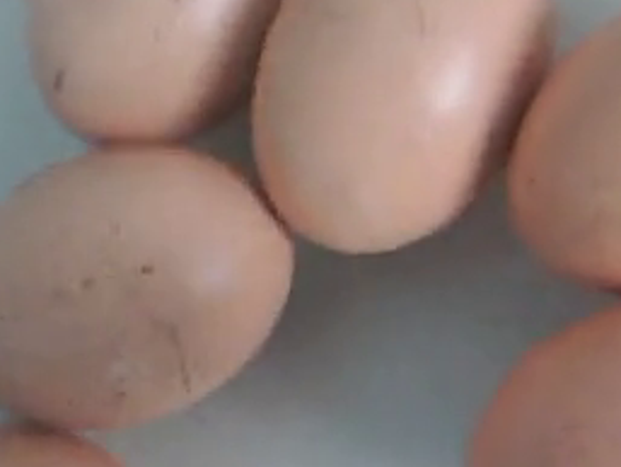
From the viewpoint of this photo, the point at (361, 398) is 214 mm away.
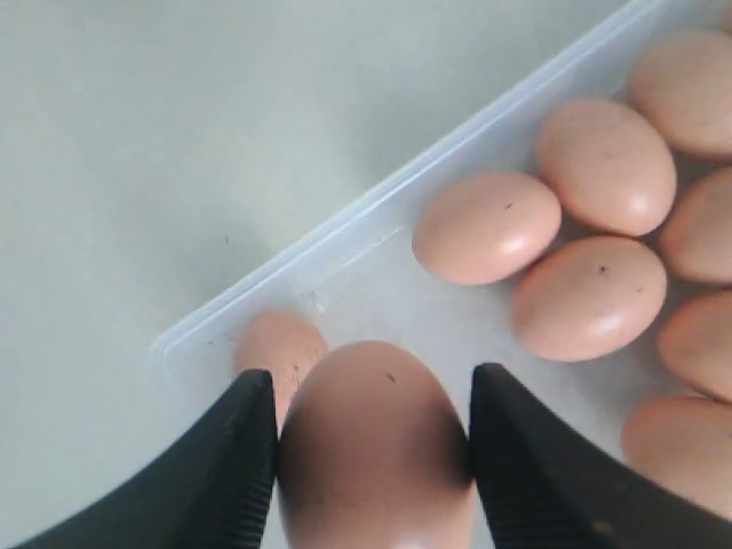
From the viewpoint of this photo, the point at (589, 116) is 199 mm away.
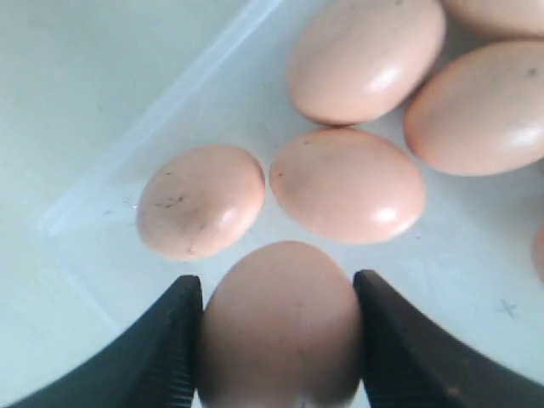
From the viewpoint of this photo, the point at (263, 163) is 190 mm away.
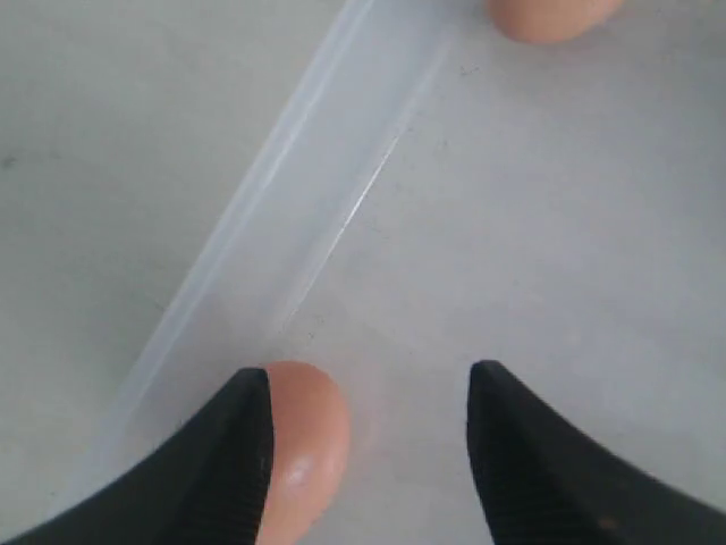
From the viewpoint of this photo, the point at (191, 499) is 72 mm away.
